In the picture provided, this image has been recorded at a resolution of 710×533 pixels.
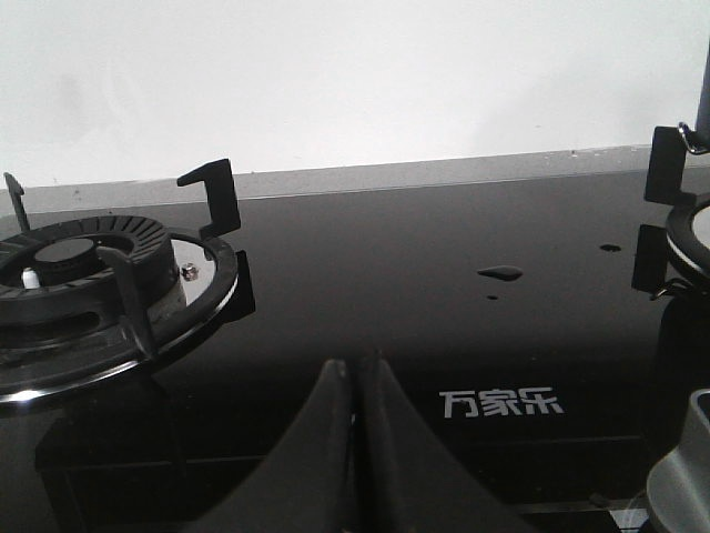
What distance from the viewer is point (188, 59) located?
507 mm

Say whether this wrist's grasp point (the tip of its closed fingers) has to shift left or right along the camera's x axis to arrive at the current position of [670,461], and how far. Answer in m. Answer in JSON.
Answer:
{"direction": "right", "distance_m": 0.096}

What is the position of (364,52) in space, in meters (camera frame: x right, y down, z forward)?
(0.008, -0.177, 0.508)

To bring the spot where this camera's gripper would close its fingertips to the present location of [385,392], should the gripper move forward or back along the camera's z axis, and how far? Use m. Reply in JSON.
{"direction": "back", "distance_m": 0.021}

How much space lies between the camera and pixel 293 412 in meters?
0.228

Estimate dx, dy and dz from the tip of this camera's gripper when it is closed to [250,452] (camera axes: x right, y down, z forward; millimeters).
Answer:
(-40, 46, 93)

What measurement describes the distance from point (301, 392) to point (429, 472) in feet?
0.568

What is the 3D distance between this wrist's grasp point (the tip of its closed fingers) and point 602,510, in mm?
110

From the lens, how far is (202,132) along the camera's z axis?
0.535 metres

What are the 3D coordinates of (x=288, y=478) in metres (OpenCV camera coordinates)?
(-0.009, 0.030, 0.071)

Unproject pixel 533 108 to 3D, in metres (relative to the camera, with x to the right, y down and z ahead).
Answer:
(0.170, -0.131, 0.528)

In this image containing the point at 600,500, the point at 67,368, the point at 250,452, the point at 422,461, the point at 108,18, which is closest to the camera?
the point at 422,461

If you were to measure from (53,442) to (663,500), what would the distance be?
22.1 centimetres

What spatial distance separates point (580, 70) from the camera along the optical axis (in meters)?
0.514

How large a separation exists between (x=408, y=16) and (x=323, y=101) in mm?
109

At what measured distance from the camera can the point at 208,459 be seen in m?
0.208

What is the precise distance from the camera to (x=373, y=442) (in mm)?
84

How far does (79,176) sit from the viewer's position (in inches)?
21.82

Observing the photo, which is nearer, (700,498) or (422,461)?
(422,461)

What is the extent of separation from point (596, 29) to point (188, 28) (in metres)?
0.369

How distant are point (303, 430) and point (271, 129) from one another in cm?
47.9

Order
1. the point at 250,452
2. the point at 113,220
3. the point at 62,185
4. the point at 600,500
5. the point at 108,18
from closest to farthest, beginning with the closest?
the point at 600,500
the point at 250,452
the point at 113,220
the point at 108,18
the point at 62,185

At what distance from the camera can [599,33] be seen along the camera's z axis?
50.1 centimetres

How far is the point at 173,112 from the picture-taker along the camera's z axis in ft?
1.730

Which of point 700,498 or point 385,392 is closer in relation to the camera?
point 385,392

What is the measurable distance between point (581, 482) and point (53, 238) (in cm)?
30.4
